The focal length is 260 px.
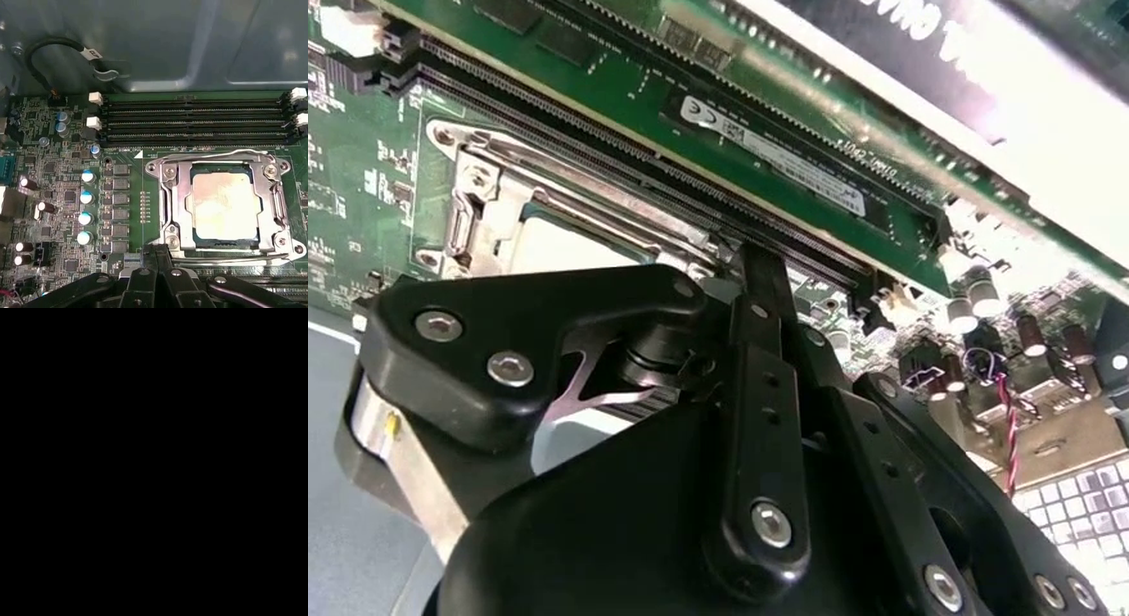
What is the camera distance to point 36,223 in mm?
170

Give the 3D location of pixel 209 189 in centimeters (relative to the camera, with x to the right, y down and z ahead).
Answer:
(3.7, 2.4, 17.2)

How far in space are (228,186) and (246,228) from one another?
28mm

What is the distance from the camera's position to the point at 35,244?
0.156 meters

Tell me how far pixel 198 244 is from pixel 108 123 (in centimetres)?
10.6

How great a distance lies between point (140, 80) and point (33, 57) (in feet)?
0.254

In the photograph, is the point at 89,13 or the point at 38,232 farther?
the point at 38,232

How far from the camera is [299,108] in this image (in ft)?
0.600

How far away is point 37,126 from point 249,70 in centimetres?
16.4

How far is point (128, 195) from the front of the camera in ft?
0.576

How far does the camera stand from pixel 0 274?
157 mm

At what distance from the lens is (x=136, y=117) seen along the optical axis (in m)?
0.193

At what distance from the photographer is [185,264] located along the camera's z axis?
16.1cm

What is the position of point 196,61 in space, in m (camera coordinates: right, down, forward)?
(0.029, -0.063, 0.176)

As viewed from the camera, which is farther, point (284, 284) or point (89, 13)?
point (284, 284)

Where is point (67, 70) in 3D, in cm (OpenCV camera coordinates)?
(-6.2, -5.9, 17.7)

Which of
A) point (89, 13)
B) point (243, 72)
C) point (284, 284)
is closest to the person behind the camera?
point (89, 13)

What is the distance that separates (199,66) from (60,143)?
117mm

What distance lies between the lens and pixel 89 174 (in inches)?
6.81

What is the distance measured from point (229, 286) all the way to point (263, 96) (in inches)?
5.88

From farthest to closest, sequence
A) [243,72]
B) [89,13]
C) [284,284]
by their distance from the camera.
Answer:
1. [243,72]
2. [284,284]
3. [89,13]

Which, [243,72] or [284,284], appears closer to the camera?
[284,284]

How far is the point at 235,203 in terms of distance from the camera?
16.9 centimetres
